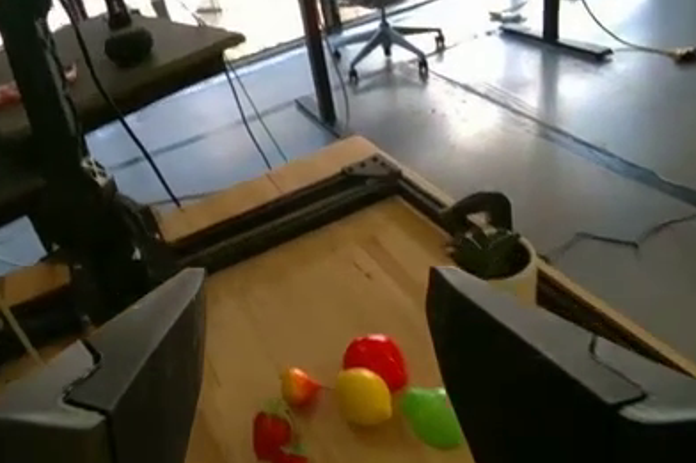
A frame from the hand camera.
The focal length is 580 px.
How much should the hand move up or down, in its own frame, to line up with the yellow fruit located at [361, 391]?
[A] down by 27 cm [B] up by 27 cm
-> A
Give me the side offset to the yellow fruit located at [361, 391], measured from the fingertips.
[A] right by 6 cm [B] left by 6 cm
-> A
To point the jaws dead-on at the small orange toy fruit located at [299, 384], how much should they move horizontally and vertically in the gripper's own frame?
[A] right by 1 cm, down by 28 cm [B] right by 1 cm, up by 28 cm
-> A
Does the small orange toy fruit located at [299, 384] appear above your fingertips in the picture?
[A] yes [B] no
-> B
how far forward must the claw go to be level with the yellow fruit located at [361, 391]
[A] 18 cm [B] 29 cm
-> B
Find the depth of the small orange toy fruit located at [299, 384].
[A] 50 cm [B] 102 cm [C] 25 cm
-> A
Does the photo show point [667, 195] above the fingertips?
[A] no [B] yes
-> B
